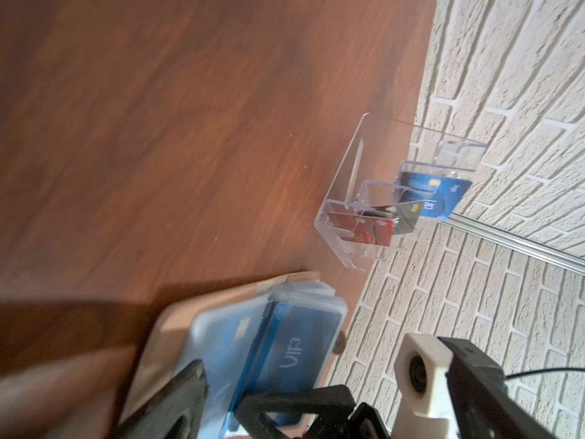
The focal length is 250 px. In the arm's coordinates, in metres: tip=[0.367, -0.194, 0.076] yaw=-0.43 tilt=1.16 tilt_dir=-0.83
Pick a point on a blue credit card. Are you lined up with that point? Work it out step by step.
Blue credit card: pixel (448, 189)
Where the gripper would land if it went straight down: (222, 307)
Gap right in the image ≈ 0.165 m
Gap up in the image ≈ -0.030 m (measured parallel to the ground, though from here the point appears above the landing spot)
Image right, in the arm's axes = (cos(yaw), sin(yaw)) = (cos(-0.43), sin(-0.43)) = (0.909, -0.417)
Image up, in the arm's axes = (-sin(yaw), cos(yaw)) = (0.417, 0.909)
Move = gap right × image right + gap up × image up = 0.165 × (0.909, -0.417) + (-0.030) × (0.417, 0.909) = (0.137, -0.096) m
Goal = tip + move = (0.367, -0.194) + (0.137, -0.096) = (0.504, -0.290) m
Distance to move = √(0.137² + (-0.096)²) = 0.167 m
Lined up (within 0.02 m)? 0.167 ≥ 0.02, so no
